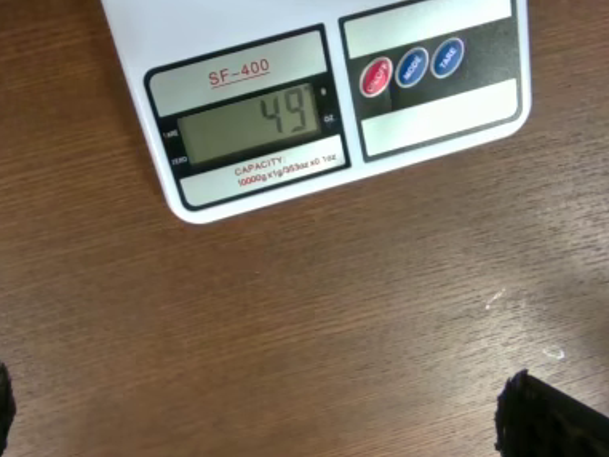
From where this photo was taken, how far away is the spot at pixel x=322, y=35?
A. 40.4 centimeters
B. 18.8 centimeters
B
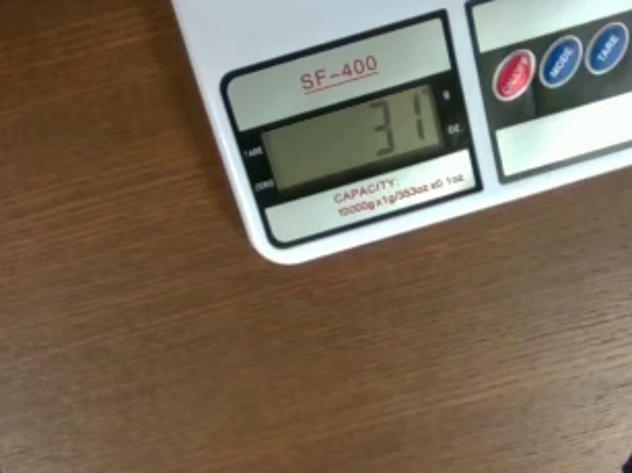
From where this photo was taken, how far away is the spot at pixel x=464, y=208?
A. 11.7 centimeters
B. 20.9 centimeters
B
